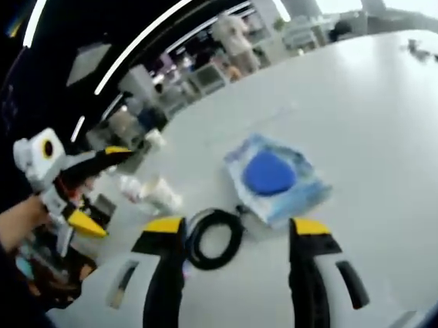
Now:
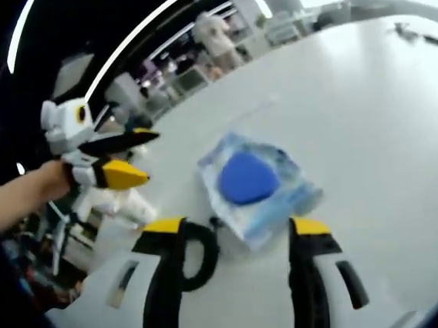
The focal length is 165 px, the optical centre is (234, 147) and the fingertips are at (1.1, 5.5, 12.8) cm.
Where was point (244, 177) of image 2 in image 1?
[267, 173]
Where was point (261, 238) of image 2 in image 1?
[282, 222]
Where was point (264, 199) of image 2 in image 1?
[284, 192]
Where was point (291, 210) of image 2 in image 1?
[305, 202]
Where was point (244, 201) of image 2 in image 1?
[267, 192]
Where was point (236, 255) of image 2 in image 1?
[261, 235]
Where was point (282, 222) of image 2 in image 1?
[298, 210]
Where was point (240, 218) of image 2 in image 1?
[264, 206]
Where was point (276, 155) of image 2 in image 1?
[294, 156]
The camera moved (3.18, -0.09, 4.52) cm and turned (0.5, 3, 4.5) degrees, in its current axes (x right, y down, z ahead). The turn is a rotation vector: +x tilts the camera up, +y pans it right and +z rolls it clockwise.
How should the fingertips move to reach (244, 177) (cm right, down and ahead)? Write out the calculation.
In image 1: (267, 173)
Lens distortion: too large to triangulate
Depth by eye ≈ 23.5 cm
Right of the camera = (x − centre x) × depth / focal length = (244 − 234) × 23.5 / 165 = 1.4 cm
Down from the camera = (y − centre y) × depth / focal length = (177 − 147) × 23.5 / 165 = 4.3 cm
Offset = (right, down, depth) − fingertips = (1.4, 4.3, 23.5) − (1.1, 5.5, 12.8) = (0.3, -1.2, 10.7) cm
Is that point where the fingertips would close? no
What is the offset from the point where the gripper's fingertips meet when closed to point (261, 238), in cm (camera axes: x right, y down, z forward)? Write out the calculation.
In image 1: (282, 222)
Lens distortion: too large to triangulate
Depth by eye ≈ 14.9 cm
Right of the camera ≈ 2.8 cm
Down from the camera ≈ 9.4 cm
Offset = (right, down, depth) − fingertips = (2.8, 9.4, 14.9) − (1.1, 5.5, 12.8) = (1.7, 3.9, 2.1) cm
Is that point where the fingertips would close? no
